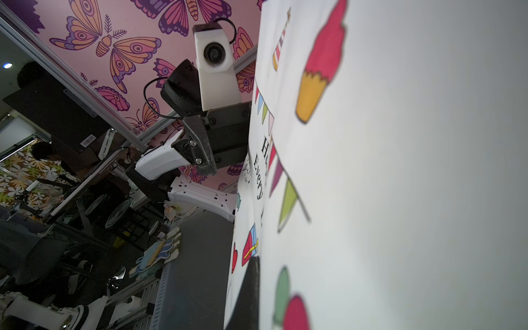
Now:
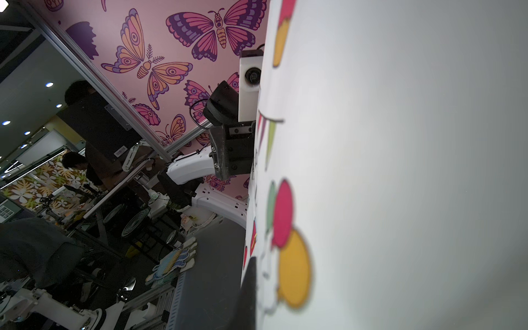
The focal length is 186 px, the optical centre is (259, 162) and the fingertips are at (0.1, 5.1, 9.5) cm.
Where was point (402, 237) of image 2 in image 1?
out of view
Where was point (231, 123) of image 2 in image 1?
[200, 111]
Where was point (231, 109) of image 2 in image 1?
[195, 94]
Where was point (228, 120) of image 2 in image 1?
[192, 107]
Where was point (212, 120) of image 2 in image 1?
[174, 107]
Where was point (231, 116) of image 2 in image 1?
[195, 103]
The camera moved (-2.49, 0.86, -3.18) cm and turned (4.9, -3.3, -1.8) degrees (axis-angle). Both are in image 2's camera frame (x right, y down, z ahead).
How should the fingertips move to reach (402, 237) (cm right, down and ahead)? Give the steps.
Match in image 1: out of view, so can't triangulate
Estimated depth: about 4.5 cm
Right of the camera = (x - centre x) * depth / focal length = (402 - 259) * 4.5 / 186 = 3.5 cm
Down from the camera = (y - centre y) * depth / focal length = (237 - 162) * 4.5 / 186 = 1.8 cm
Offset = (right, down, depth) - fingertips = (3.5, 1.8, 4.5) - (0.1, 5.1, 9.5) = (3.4, -3.3, -5.0) cm
Between the fingers? no
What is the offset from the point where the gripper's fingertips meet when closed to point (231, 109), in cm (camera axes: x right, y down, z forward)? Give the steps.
Match in image 1: (195, 94)
Lens distortion: small
Without the rotation = (195, 94) rotated by (-4.9, 3.3, 1.8) degrees = (210, 111)
Disparity in x = 210 - 231 = -21 px
Pixels from centre = 210 - 259 = -49 px
Depth = (focal length * move right - pixels from centre * move ahead) / disparity = (186 * (-2.49) - (-49) * (-3.18)) / (-21) = (-463.14 - 155.82) / (-21) = -618.96 / (-21) = 29.5 cm
Right of the camera: about -4.5 cm
Down from the camera: about -7.7 cm
Offset = (right, down, depth) - fingertips = (-4.5, -7.7, 29.5) - (0.1, 5.1, 9.5) = (-4.6, -12.8, 20.0) cm
Between the fingers? no
